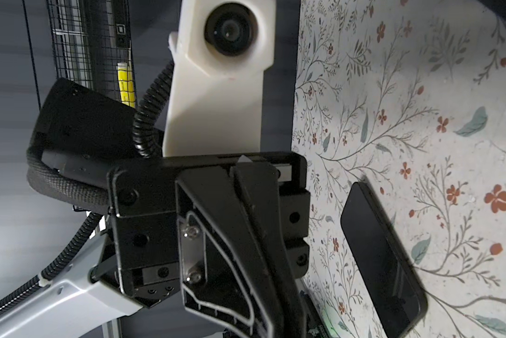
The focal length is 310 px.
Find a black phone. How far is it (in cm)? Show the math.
Pixel: (395, 288)
Edges: (351, 186), (411, 327)
Apparent size = sqrt((411 - 351)**2 + (327 - 186)**2) = 153 px
Physical size ~ 14.7 cm
Distance = focal length * physical size / apparent size = 310 * 14.7 / 153 = 29.8 cm
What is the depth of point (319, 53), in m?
0.468
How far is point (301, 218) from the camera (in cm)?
17.6
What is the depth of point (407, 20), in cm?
27.3
